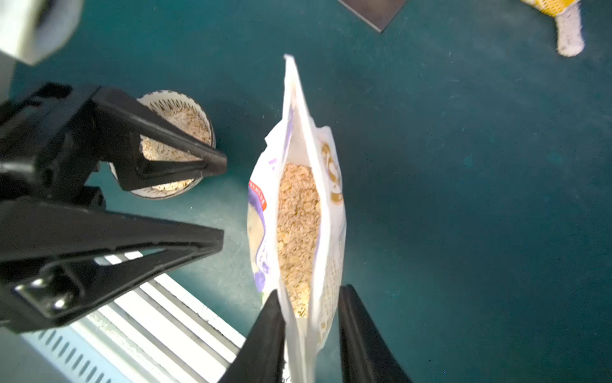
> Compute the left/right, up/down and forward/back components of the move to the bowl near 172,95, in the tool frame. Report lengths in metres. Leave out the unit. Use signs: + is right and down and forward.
(-0.156, -0.062, 0.201)
